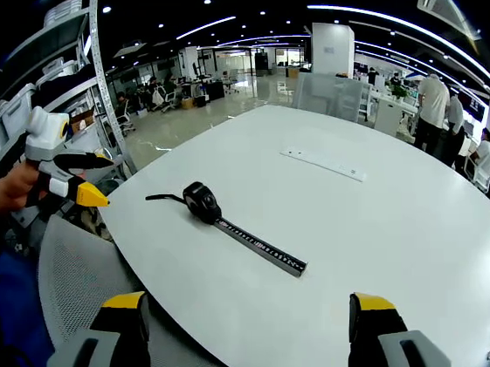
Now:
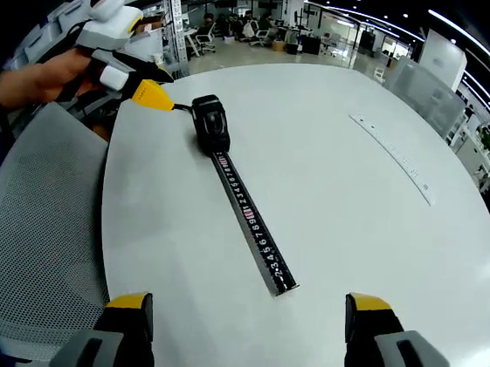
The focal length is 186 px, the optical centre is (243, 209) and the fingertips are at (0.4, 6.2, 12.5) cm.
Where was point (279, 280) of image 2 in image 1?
[296, 267]
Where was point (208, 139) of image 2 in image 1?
[208, 213]
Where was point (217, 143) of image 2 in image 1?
[215, 213]
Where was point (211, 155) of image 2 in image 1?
[213, 223]
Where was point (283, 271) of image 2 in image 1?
[295, 262]
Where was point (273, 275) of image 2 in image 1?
[292, 266]
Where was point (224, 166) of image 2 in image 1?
[226, 226]
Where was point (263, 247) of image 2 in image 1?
[278, 256]
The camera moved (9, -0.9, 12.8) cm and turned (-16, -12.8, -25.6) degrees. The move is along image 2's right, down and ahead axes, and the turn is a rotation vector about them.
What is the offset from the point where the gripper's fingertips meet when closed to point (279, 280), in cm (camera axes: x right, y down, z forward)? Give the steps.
Match in image 1: (296, 267)
Lens distortion: small
Without the rotation = (296, 267) rotated by (16, 12.8, 25.6) degrees = (318, 243)
Parallax in x = 318 - 279 = 39 px
Pixels from centre = 318 - 243 = 75 px
Depth = (focal length · move right - pixels from centre · move ahead) / parallax = (186 · 9 - 75 · 12.8) / 39 = (1674 - 960) / 39 = 714 / 39 = 18.3 cm
Right of the camera ≈ 3.7 cm
Down from the camera ≈ 7.4 cm
Offset = (right, down, depth) - fingertips = (3.7, 7.4, 18.3) - (0.4, 6.2, 12.5) = (3.3, 1.2, 5.8) cm
If I closed now, would that point be between the fingertips? no
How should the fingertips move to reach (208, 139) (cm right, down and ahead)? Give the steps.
Match in image 1: (208, 213)
Lens distortion: small
Without the rotation = (208, 213) rotated by (16, 12.8, 25.6) degrees = (262, 155)
Parallax in x = 262 - 208 = 54 px
Pixels from centre = 262 - 243 = 19 px
Depth = (focal length · move right - pixels from centre · move ahead) / parallax = (186 · 9 - 19 · 12.8) / 54 = (1674 - 243.2) / 54 = 1430.8 / 54 = 26.5 cm
Right of the camera ≈ -5.4 cm
Down from the camera ≈ -10.8 cm
Offset = (right, down, depth) - fingertips = (-5.4, -10.8, 26.5) - (0.4, 6.2, 12.5) = (-5.8, -17.0, 14.0) cm
If I closed now, would that point be between the fingertips? no
